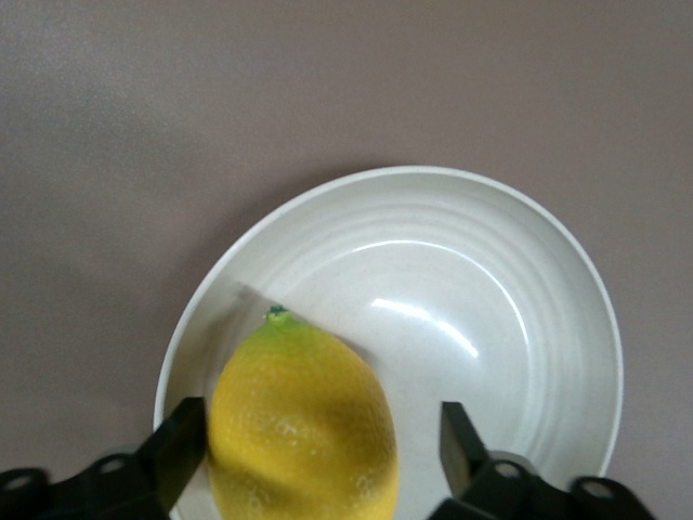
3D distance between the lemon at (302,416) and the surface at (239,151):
10 cm.
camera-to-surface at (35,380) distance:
16 cm.
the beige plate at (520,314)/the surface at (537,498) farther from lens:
The beige plate at (520,314).
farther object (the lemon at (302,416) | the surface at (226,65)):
The surface at (226,65).
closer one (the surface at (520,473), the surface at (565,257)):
The surface at (520,473).
